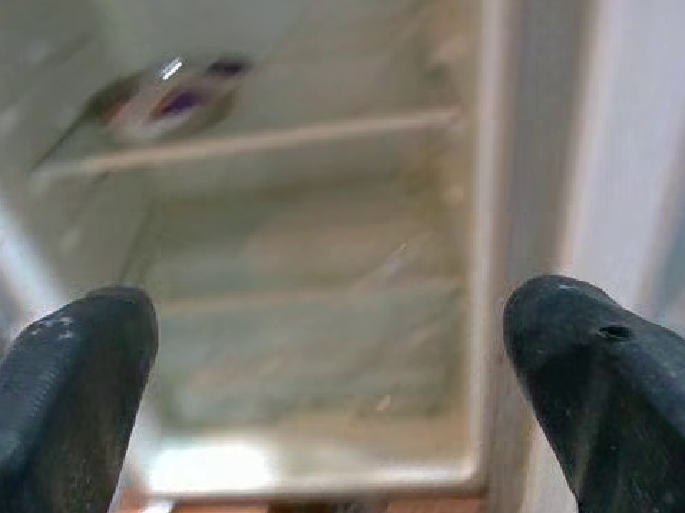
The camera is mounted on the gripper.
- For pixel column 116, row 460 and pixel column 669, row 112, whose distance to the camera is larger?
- Pixel column 669, row 112, I'd say.
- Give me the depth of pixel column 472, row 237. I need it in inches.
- I'd estimate 19.2in.
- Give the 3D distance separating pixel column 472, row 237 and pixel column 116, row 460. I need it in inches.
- approx 17.0in
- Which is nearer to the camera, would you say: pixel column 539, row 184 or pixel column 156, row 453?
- Pixel column 539, row 184 is closest.
